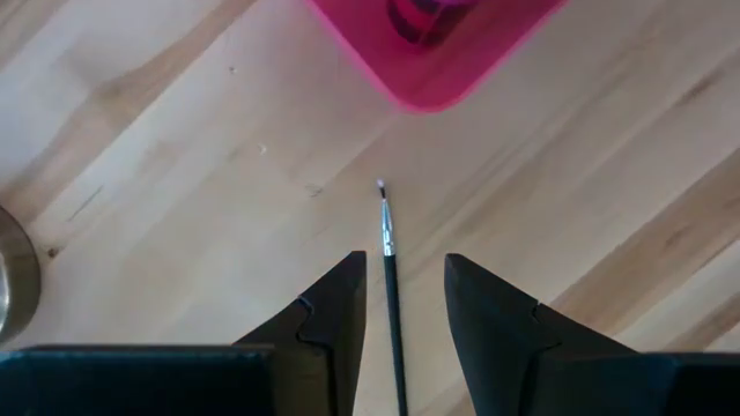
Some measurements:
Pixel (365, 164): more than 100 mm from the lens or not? yes
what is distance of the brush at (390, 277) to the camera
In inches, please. 8.1
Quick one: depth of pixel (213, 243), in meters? 0.198
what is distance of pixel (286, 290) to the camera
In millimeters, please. 204
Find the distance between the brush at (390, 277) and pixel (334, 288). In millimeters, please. 127
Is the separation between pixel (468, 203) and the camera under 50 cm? yes
